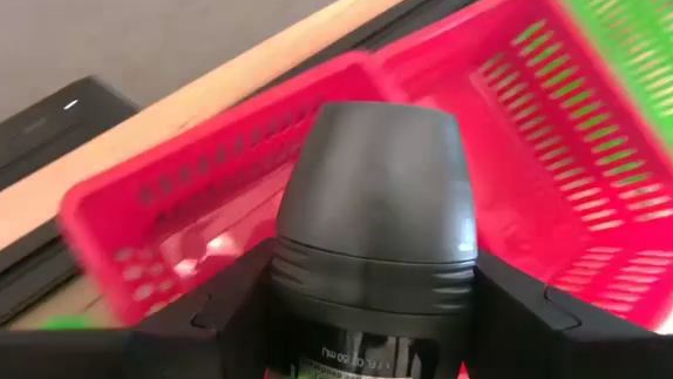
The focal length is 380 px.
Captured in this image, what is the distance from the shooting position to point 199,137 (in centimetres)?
11.8

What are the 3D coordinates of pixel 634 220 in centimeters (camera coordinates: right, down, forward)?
(15.2, 1.6, 19.4)

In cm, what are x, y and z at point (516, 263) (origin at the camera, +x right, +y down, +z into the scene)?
(9.5, 3.9, 20.1)

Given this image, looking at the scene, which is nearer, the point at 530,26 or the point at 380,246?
the point at 380,246

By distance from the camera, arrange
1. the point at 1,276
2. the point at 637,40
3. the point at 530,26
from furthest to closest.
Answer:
the point at 637,40 > the point at 530,26 > the point at 1,276

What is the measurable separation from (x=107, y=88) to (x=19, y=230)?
1.441 ft

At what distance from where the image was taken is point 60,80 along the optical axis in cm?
92.6

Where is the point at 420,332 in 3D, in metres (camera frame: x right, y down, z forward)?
(0.017, 0.028, 0.075)

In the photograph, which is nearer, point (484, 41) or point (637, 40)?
point (484, 41)

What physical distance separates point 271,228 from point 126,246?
0.057 metres

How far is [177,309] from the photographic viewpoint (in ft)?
0.208

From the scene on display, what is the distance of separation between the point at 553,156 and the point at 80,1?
3.979 ft

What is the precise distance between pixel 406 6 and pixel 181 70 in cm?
95.9

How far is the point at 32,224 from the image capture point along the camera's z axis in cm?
14.2

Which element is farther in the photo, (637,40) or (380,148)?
(637,40)

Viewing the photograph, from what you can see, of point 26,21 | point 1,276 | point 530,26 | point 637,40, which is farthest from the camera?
point 26,21

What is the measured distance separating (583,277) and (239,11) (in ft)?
3.827

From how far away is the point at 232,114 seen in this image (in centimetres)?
12.2

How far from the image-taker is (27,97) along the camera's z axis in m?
0.895

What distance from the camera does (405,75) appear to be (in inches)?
6.75

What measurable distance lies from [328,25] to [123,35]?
3.390 feet

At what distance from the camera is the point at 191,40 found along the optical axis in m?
1.053

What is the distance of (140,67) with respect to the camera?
99.2cm
